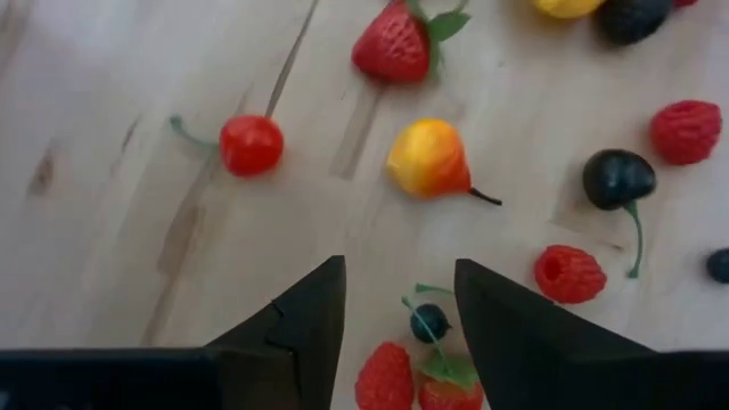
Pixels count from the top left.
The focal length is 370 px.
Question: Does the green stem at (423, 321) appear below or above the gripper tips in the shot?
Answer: In the shot, the green stem at (423, 321) is below the gripper tips.

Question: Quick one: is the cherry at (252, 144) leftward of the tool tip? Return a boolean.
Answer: true

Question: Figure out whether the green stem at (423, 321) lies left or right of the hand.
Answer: The answer is right.

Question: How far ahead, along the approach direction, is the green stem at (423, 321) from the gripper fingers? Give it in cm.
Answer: About 2.4 centimeters along the axis.

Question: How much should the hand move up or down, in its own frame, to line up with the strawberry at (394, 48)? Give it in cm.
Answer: The up/down offset of the strawberry at (394, 48) from the tool axis, in the end effector's frame, is 6.5 centimeters up.

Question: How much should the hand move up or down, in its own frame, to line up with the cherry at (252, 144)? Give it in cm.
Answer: The TCP, moving up or down in gripper coordinates to center on the cherry at (252, 144), needs to go 3.1 centimeters up.

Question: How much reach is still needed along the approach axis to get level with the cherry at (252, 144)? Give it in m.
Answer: That'd be 0.042 meters.

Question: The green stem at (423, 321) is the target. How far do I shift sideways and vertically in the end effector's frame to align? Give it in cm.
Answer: The gripper should go 1.2 centimeters right and 3.6 centimeters down.

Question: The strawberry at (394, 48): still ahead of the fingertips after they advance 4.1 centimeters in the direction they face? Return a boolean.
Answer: true

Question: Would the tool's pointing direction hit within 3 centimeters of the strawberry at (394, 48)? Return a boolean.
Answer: false

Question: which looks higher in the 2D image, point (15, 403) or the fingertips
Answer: The fingertips are higher in the 2D image.

